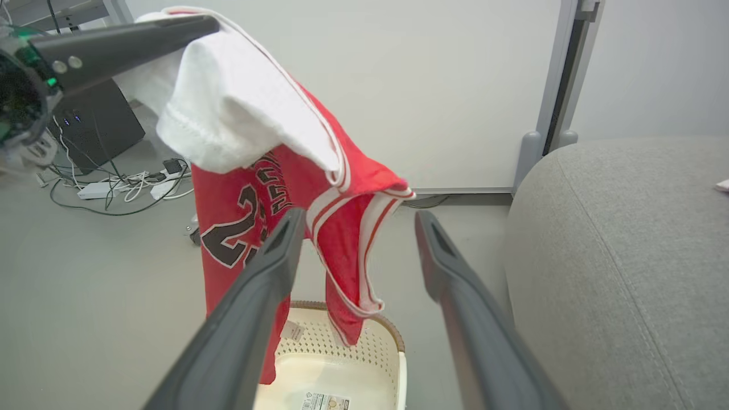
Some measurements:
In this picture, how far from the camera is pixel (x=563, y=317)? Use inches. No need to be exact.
11 inches
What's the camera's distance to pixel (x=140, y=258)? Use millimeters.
858 millimeters
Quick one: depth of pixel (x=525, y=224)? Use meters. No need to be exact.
0.41 meters
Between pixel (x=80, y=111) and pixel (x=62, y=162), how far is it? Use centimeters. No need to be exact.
28 centimeters
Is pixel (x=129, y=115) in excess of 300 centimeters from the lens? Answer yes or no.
no
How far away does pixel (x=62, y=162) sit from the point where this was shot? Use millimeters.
1376 millimeters
